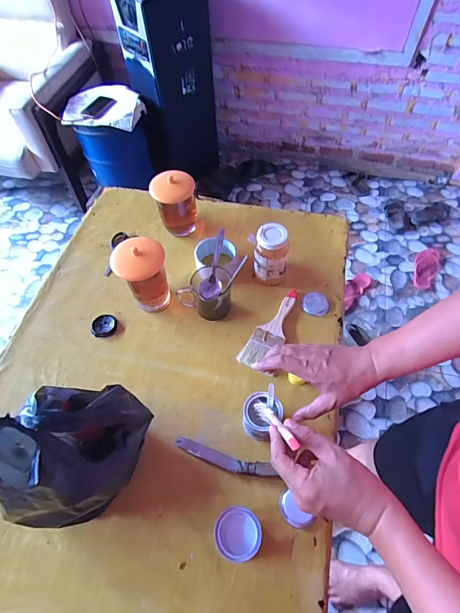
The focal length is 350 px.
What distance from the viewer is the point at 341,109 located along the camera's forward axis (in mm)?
1773

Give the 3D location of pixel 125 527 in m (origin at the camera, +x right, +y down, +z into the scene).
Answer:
(-0.142, 0.301, 0.483)

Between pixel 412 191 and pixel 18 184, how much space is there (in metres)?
2.157

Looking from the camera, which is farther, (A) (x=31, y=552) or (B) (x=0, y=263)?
(B) (x=0, y=263)

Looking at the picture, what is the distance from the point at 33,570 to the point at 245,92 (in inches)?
78.77

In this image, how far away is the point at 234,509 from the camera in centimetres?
44.8

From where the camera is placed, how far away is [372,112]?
1770 mm

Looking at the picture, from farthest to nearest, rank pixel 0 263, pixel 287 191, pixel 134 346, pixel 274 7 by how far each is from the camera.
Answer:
pixel 287 191
pixel 0 263
pixel 274 7
pixel 134 346

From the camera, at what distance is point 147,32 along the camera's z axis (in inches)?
51.60

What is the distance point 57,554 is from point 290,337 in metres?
0.469

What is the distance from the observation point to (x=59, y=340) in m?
0.645

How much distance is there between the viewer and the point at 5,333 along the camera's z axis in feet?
4.923

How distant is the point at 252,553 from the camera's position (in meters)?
0.422

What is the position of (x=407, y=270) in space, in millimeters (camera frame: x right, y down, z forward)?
(806, -165, 1609)

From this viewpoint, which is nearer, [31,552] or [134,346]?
[31,552]

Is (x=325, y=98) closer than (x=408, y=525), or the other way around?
(x=408, y=525)

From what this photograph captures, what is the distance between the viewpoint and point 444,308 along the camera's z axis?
0.417m

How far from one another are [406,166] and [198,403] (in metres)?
1.897

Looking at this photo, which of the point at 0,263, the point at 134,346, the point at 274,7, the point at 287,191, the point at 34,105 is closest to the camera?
the point at 134,346

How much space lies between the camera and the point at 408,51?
4.935ft

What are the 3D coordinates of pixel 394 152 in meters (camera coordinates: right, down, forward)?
(0.876, -0.820, 1.885)

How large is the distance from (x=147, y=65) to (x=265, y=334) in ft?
4.525

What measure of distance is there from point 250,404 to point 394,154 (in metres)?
1.875
